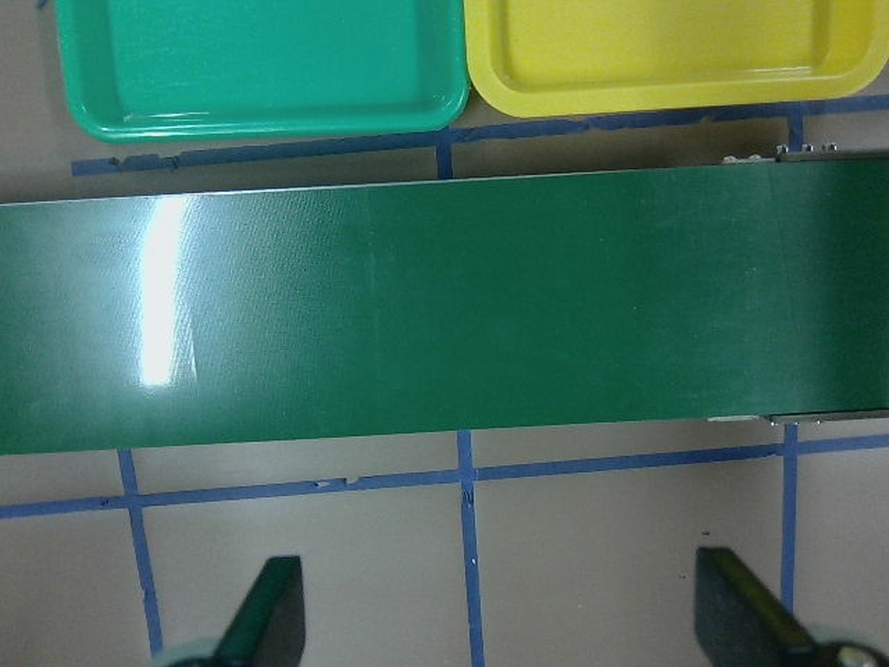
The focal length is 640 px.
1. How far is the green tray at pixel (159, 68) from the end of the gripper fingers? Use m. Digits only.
0.400
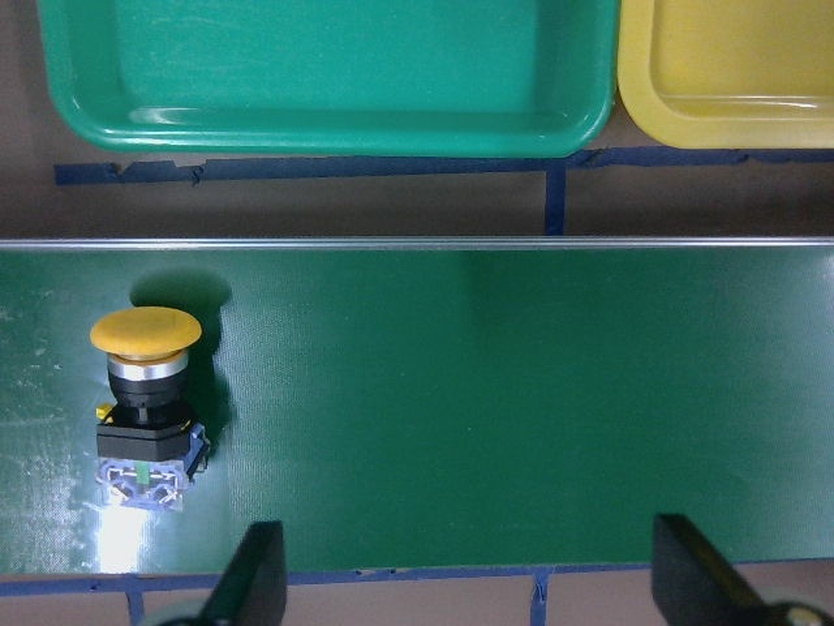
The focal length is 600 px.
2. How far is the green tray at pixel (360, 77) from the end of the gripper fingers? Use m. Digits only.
0.218
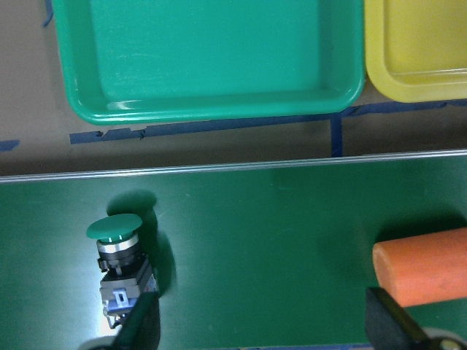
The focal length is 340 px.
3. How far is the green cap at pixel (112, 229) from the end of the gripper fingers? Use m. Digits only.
0.130
